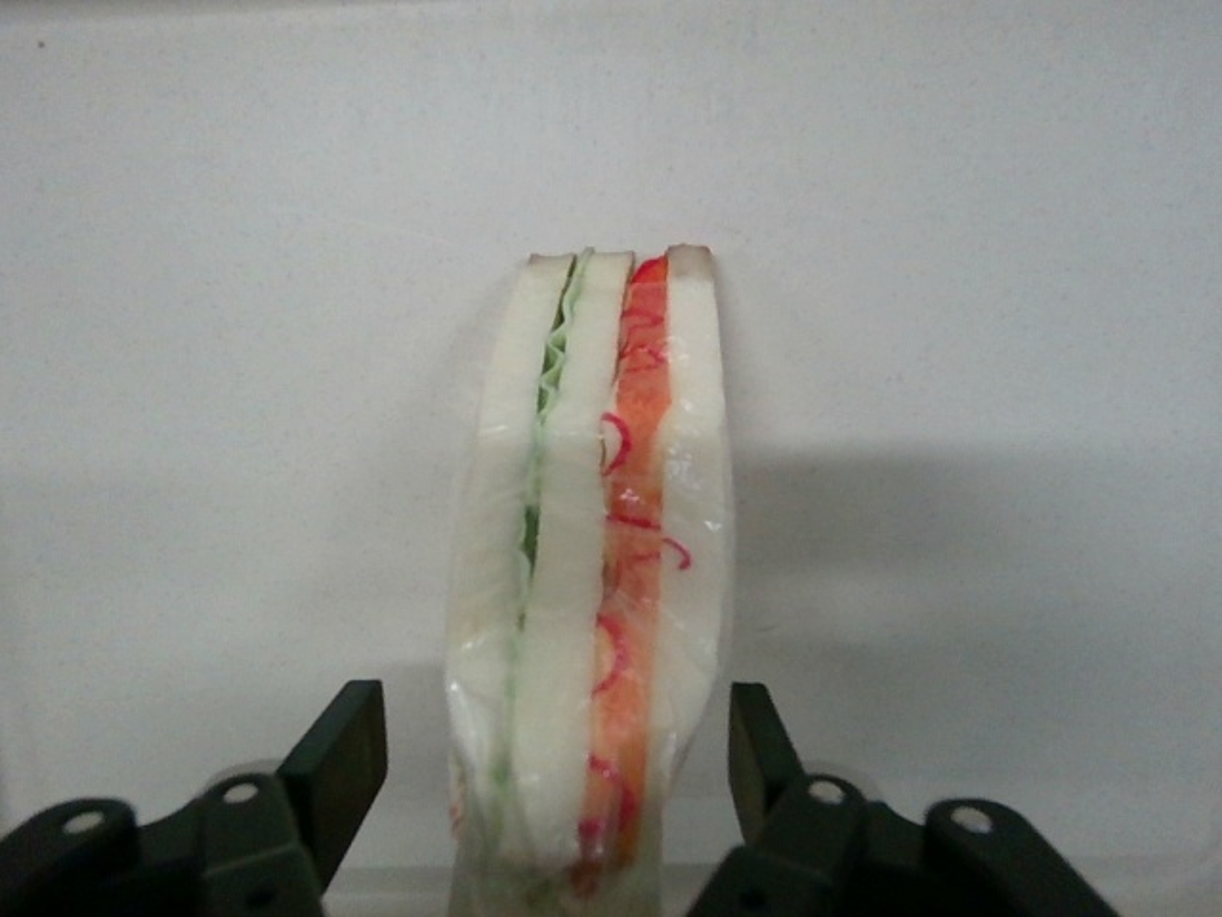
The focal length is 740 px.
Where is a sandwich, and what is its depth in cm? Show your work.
Pixel: (590, 575)
Opposite edges: (449, 576), (731, 585)
Apparent size = √((731 − 449)² + (585 − 576)²) = 282 px
Actual size ≈ 5.1 cm
Distance = focal length × actual size ÷ apparent size = 740 × 5.1 ÷ 282 = 13.4 cm
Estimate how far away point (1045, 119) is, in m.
0.180
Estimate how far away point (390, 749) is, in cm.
21.4
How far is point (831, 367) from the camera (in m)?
0.191
